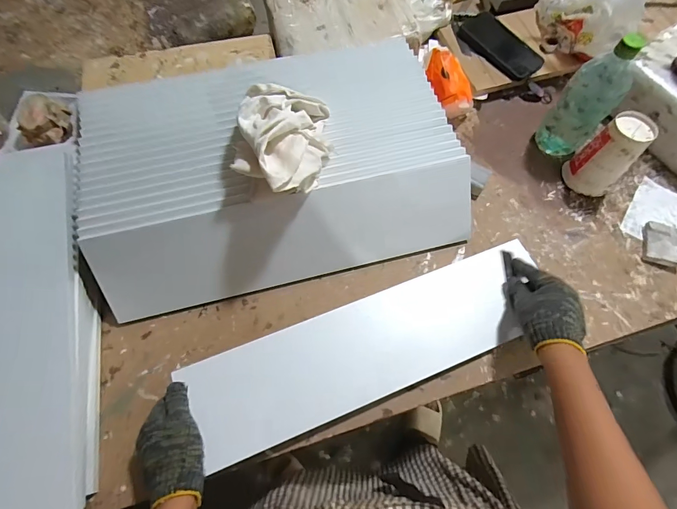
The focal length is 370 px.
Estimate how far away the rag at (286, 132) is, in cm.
50.7
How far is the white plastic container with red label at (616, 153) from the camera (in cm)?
61.4
